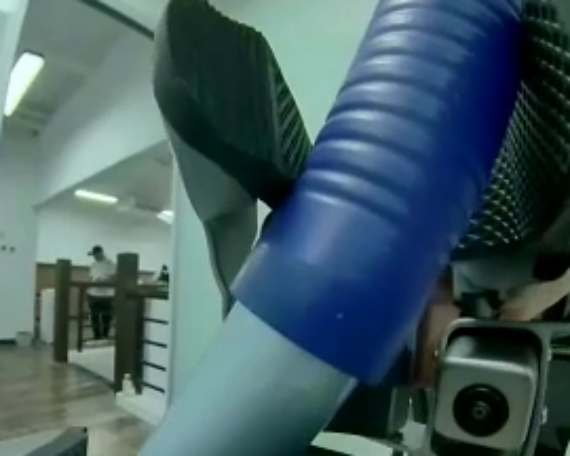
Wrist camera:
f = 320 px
How far away does the spot at pixel (324, 64) sit from the point where this was shot (meters)? -> 1.35 m.
If you measured from the camera, would the spot at pixel (203, 309) or the spot at pixel (87, 195) be closer? -> The spot at pixel (203, 309).
How far is the spot at pixel (117, 421) from me, looking through this camera (meters)? -> 1.88 m.
Out of the spot at pixel (30, 277) and the spot at pixel (186, 362), which one is the farther away? -> The spot at pixel (30, 277).
Compute the norm of the vector from the spot at pixel (87, 195) to the spot at pixel (125, 256). Use meters. -> 2.13 m.
Is the spot at pixel (125, 256) out past 4 m from the camera? Return a boolean. -> False
